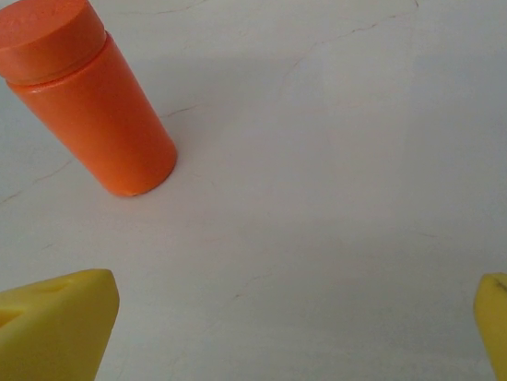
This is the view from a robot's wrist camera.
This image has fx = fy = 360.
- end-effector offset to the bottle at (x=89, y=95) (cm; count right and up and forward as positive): [-9.8, 2.3, 9.7]
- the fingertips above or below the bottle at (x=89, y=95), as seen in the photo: below
